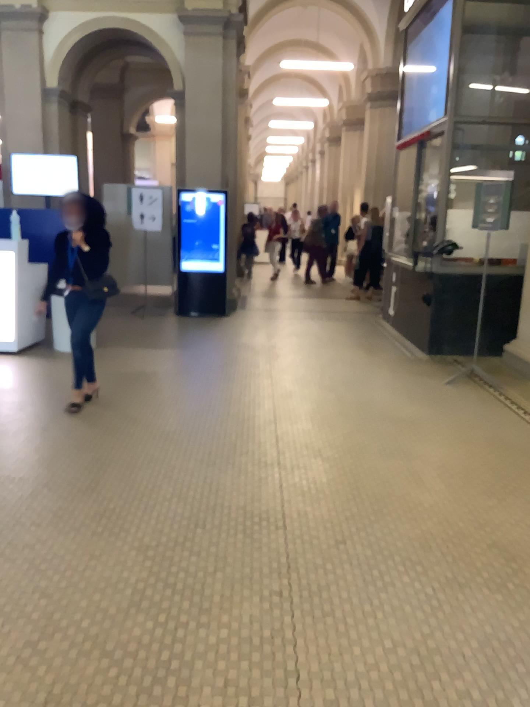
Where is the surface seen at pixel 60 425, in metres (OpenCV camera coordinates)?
(-1.41, 0.55, 4.13)

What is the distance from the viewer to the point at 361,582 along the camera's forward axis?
2471 millimetres

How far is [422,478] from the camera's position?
3473 mm

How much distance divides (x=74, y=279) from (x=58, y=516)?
2104mm

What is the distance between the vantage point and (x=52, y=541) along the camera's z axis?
8.86 ft

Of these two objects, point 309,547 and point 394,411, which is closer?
point 309,547

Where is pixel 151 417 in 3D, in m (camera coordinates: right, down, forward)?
(-0.82, 0.52, 4.36)

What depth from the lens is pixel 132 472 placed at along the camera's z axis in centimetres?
345

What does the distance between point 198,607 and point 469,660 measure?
0.99 metres

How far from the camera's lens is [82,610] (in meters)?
2.25

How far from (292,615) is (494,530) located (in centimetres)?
121

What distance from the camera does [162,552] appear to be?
264 cm

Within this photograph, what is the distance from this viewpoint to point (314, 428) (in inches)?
166

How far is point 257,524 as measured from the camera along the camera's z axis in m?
2.91

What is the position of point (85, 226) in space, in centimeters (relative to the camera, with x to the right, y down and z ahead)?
(-132, -88, 439)

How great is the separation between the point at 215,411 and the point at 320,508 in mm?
1599

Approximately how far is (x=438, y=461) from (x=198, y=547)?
1723mm

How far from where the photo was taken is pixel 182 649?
2.07 metres

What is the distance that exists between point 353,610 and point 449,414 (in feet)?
8.35
